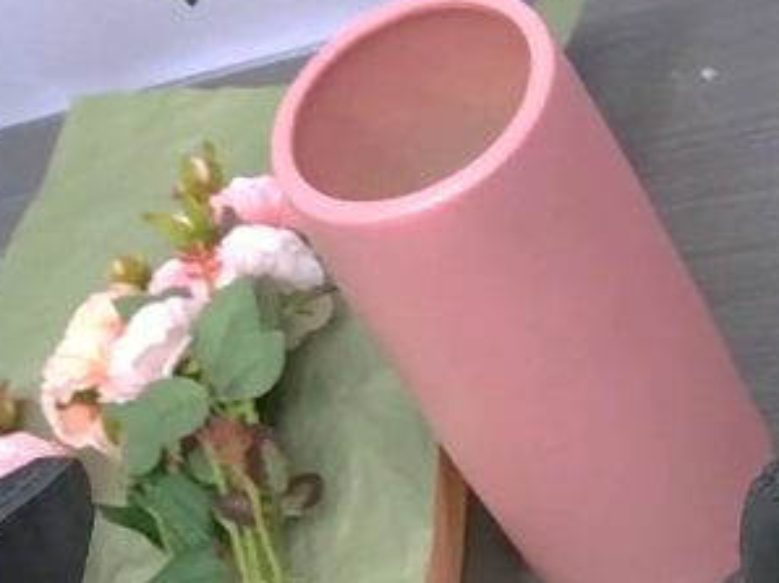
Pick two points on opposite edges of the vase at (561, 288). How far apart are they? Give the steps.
True span ≈ 9.5 cm
Endpoints: (409, 385), (662, 226)
Span in pixels = √((662 - 409)² + (385 - 226)²) = 299 px
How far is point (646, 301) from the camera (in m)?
0.359
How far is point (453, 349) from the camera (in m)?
0.339
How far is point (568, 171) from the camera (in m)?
0.309
